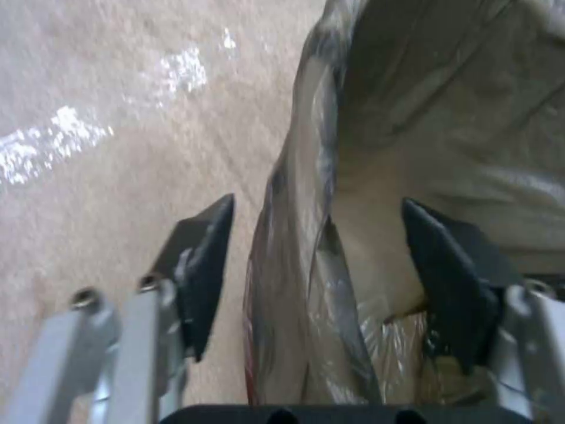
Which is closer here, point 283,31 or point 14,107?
point 14,107

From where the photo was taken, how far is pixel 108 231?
324 mm

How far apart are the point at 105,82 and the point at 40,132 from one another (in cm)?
8.5

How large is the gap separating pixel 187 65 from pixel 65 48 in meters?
0.147

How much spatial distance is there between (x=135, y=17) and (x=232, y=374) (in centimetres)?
38.5

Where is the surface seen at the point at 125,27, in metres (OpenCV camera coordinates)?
(-0.214, -0.193, 0.394)

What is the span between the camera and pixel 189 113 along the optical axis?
39.1 centimetres

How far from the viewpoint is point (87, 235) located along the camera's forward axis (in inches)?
12.46

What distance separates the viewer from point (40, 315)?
0.937 feet

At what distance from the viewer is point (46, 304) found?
0.949 feet

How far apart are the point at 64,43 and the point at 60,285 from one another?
234 millimetres

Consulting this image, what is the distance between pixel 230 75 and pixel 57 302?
0.302 meters

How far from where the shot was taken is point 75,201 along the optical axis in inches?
12.66

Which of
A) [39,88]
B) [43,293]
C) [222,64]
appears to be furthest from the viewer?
[222,64]

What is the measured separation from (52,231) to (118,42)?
0.673 ft

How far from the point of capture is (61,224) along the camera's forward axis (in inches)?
12.28

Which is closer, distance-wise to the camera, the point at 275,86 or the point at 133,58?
the point at 133,58

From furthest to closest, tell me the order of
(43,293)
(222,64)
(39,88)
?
(222,64) > (39,88) > (43,293)

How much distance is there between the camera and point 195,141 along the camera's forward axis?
15.10 inches

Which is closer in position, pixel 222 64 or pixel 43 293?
pixel 43 293

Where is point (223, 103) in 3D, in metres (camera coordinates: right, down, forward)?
(-0.083, -0.119, 0.412)

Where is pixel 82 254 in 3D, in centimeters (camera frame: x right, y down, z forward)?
(-21.5, 3.2, 31.0)

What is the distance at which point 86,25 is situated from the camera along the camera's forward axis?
1.239 ft
